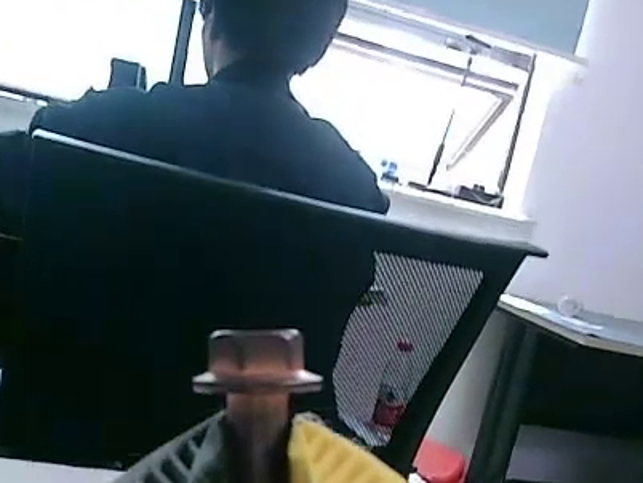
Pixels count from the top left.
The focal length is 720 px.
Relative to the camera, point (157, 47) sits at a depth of 2.17 m.
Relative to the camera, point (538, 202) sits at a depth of 2.32 m.
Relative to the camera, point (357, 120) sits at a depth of 2.30 m.
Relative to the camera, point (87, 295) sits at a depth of 0.70 m.
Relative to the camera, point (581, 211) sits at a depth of 2.34 m.
